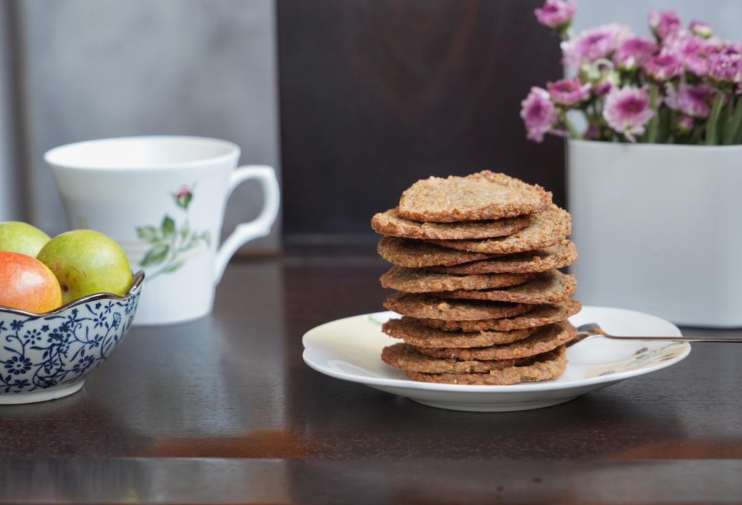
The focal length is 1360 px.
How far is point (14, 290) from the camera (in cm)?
57.8
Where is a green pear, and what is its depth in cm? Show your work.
Position in the image: (86, 264)
Opposite edges: (40, 250), (130, 277)
Span in the image = sqrt((130 - 40)^2 + (277 - 250)^2) = 94 px
Physical span ≈ 4.3 cm
Depth = focal length * physical span / span in the image = 1360 * 4.3 / 94 = 62.2 cm
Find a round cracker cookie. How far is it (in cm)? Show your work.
Position in the image: (442, 365)
Opposite edges: (381, 357), (552, 351)
Span in the image = sqrt((552 - 381)^2 + (357 - 351)^2) = 171 px
Physical span ≈ 7.3 cm
Depth = focal length * physical span / span in the image = 1360 * 7.3 / 171 = 58.1 cm
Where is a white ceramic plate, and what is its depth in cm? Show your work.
Position in the image: (578, 377)
Opposite edges: (308, 363), (688, 350)
Span in the image = sqrt((688 - 308)^2 + (363 - 350)^2) = 380 px
Physical span ≈ 16.9 cm
Depth = focal length * physical span / span in the image = 1360 * 16.9 / 380 = 60.5 cm
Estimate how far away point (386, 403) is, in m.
0.60
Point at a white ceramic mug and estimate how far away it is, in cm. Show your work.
Position in the image: (164, 212)
Opposite edges: (64, 145), (231, 256)
Span in the image = sqrt((231 - 64)^2 + (256 - 145)^2) = 201 px
Physical span ≈ 10.8 cm
Depth = focal length * physical span / span in the image = 1360 * 10.8 / 201 = 73.1 cm
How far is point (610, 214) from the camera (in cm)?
71.9
